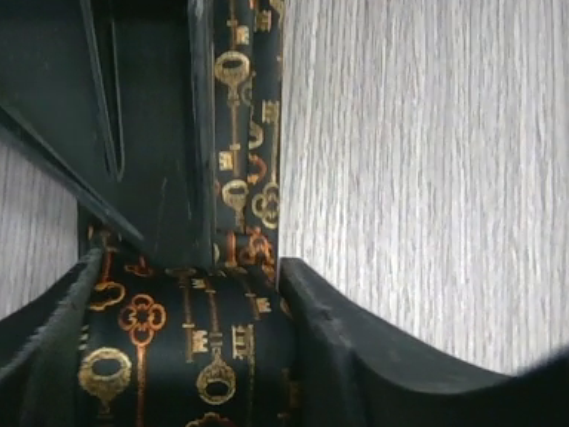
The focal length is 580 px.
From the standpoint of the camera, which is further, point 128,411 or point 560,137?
point 560,137

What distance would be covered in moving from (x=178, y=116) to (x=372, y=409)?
3.09 inches

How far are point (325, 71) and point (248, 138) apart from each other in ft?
0.14

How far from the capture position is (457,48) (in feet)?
0.63

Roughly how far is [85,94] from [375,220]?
94mm

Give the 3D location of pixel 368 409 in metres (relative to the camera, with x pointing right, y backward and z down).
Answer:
(0.010, -0.076, 0.025)

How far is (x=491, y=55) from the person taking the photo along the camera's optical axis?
19.3 centimetres

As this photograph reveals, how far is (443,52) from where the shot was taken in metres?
0.19

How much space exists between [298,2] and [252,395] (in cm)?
12.2

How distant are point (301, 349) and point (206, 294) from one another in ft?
0.08

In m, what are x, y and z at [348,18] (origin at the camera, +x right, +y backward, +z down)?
(0.020, -0.185, -0.061)

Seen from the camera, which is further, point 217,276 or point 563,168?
point 563,168

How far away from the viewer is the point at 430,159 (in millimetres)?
185

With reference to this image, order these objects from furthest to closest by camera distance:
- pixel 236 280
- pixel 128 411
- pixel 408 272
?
1. pixel 408 272
2. pixel 236 280
3. pixel 128 411

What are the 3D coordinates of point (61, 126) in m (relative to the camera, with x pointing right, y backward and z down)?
(-0.050, -0.126, -0.020)

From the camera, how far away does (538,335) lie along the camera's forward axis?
18.4 centimetres

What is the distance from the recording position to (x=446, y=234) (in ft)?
0.60

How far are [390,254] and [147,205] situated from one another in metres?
0.08

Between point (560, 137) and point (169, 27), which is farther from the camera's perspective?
point (560, 137)

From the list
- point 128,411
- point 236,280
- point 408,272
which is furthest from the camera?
point 408,272

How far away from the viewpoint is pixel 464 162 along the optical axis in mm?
187

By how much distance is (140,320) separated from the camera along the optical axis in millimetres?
120

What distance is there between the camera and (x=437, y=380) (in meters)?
0.07
